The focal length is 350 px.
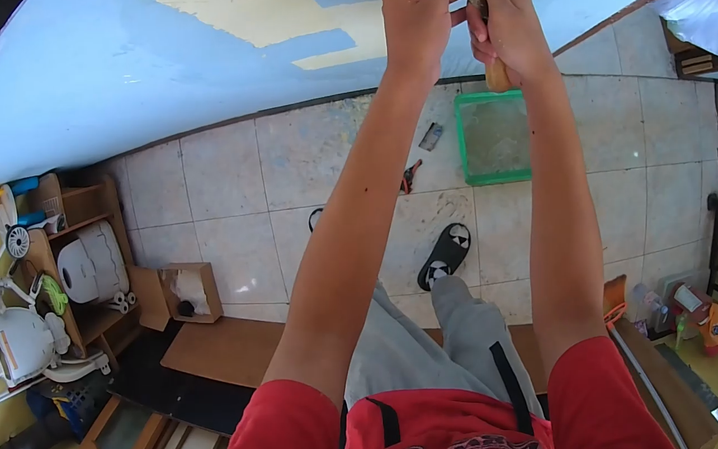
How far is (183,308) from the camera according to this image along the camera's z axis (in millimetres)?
1580

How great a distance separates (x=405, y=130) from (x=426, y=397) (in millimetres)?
408

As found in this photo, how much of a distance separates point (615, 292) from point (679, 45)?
3.918 feet

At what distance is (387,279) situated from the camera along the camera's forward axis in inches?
56.86

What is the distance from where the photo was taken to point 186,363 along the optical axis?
1257mm

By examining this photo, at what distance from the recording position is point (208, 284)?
4.821ft

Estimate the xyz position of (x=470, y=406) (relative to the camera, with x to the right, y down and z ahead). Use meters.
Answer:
(0.164, 0.284, 0.457)

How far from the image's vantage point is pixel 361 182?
289mm

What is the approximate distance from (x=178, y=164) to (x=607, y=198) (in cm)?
189.6

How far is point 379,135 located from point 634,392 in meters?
0.311

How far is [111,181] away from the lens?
150.0 centimetres

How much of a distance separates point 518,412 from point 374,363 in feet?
0.927

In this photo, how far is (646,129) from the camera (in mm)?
1047

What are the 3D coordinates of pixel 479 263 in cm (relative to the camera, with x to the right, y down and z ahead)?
(47.5, 15.9, 130.9)

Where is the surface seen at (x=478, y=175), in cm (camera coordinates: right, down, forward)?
(41.6, -16.9, 114.1)

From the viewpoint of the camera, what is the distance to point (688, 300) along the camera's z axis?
98.7 centimetres

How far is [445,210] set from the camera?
4.179ft
